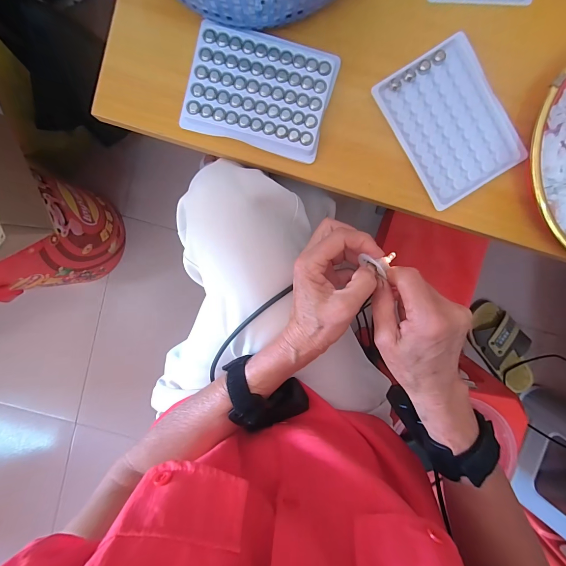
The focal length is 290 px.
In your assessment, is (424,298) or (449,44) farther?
(449,44)

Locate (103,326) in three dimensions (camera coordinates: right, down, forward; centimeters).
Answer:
(-50.1, 12.3, 81.0)

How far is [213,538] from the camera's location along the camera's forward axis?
0.170 m

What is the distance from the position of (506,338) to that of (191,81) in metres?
0.859

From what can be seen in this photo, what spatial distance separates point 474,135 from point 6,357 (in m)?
1.541

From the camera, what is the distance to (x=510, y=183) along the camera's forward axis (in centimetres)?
27.8

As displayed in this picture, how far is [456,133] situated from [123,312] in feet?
2.881

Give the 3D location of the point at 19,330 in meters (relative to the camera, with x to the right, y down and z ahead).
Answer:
(-1.000, 0.180, 1.105)

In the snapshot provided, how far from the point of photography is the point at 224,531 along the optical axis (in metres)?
0.175

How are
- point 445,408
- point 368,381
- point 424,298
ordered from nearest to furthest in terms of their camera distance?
point 424,298, point 445,408, point 368,381

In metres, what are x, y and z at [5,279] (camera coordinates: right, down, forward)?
(-0.465, -0.005, 0.487)

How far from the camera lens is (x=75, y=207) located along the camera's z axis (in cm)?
60.0

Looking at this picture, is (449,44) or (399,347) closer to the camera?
(399,347)

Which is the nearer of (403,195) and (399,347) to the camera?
(399,347)

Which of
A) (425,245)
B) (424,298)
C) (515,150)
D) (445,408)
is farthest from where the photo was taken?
(425,245)

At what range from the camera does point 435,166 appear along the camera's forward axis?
10.79 inches

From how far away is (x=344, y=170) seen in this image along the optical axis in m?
0.279

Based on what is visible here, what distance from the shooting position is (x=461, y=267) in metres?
0.682

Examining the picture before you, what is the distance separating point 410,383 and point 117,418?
94.6cm

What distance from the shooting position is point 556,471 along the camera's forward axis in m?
0.847

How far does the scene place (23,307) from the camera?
1.064 m

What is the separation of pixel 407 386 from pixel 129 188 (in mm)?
789

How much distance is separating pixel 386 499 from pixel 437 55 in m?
0.373
